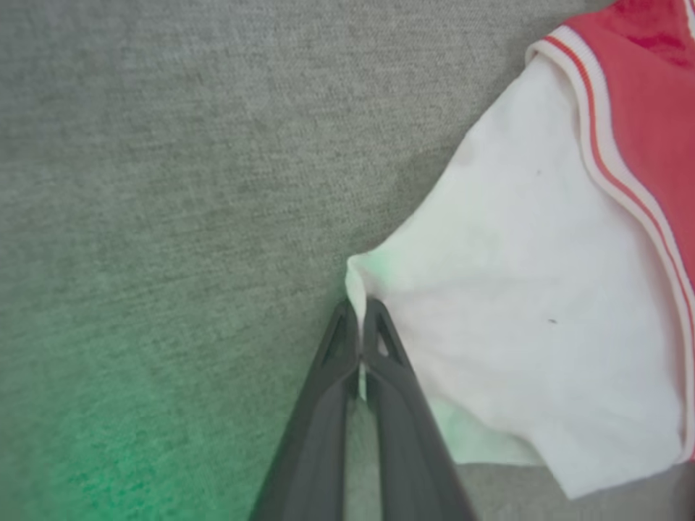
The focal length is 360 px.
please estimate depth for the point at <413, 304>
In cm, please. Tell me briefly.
The point at <413, 304> sits 9.9 centimeters from the camera.
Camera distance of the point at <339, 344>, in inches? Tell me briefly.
The point at <339, 344> has a depth from the camera of 3.1 inches.
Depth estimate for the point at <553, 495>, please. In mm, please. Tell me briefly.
The z-distance from the camera to the point at <553, 495> is 122 millimeters.
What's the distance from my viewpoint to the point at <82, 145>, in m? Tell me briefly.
In this image, the depth of the point at <82, 145> is roughly 0.081 meters.
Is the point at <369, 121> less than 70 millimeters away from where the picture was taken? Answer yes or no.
no
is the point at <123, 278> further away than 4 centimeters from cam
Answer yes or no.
yes
